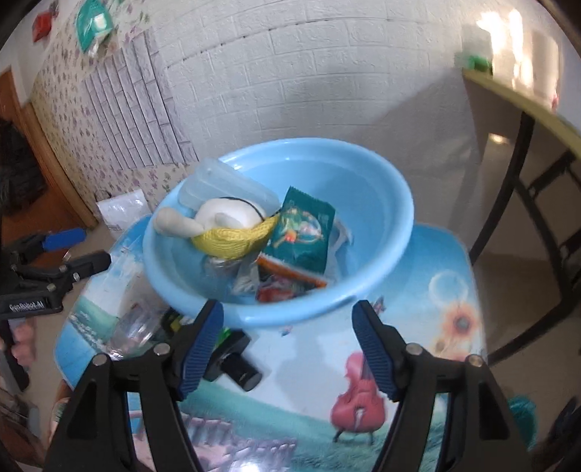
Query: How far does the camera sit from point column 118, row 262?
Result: Approximately 33 cm.
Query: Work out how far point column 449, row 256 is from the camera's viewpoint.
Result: About 23 cm.
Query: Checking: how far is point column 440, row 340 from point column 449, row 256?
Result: 11 cm or so.
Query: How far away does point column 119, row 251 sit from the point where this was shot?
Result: The depth is 35 cm.
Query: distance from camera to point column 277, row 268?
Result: The depth is 18 cm.
